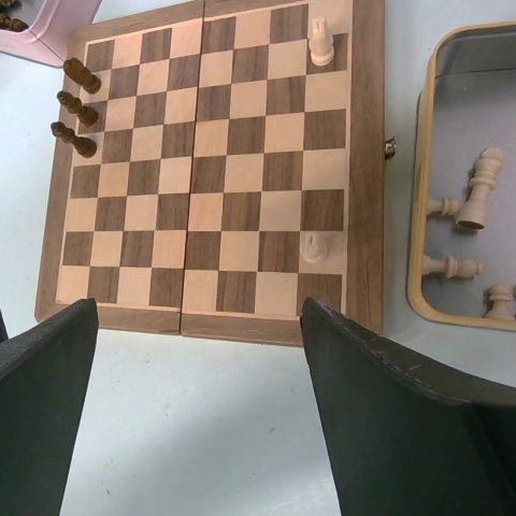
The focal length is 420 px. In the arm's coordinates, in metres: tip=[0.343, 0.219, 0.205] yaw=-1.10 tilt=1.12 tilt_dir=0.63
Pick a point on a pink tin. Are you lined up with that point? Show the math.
Pink tin: at (42, 43)
Going straight down, the gripper lands at: (272, 328)
Offset right in the image ≈ -0.208 m
Offset up in the image ≈ 0.273 m
Image right, in the arm's axes = (cos(yaw), sin(yaw)) = (cos(-1.10), sin(-1.10)) = (0.454, -0.891)
Image up, in the arm's axes = (-sin(yaw), cos(yaw)) = (0.891, 0.454)
Move = offset right × image right + offset up × image up = -0.208 × (0.454, -0.891) + 0.273 × (0.891, 0.454) = (0.149, 0.309) m
Goal = tip + move = (0.343, 0.219) + (0.149, 0.309) = (0.492, 0.528) m
Length of the move = √(0.149² + 0.309²) = 0.343 m
Lined up (within 0.02 m)? 0.343 ≥ 0.02, so no
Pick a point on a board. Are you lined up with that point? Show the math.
Board: at (226, 140)
Going straight down, the gripper lands at: (272, 328)
Offset right in the image ≈ -0.031 m
Offset up in the image ≈ 0.147 m
Image right, in the arm's axes = (cos(yaw), sin(yaw)) = (cos(-1.10), sin(-1.10)) = (0.454, -0.891)
Image up, in the arm's axes = (-sin(yaw), cos(yaw)) = (0.891, 0.454)
Move = offset right × image right + offset up × image up = -0.031 × (0.454, -0.891) + 0.147 × (0.891, 0.454) = (0.117, 0.094) m
Goal = tip + move = (0.343, 0.219) + (0.117, 0.094) = (0.460, 0.313) m
Length of the move = √(0.117² + 0.094²) = 0.150 m
Lined up (within 0.02 m)? 0.150 ≥ 0.02, so no
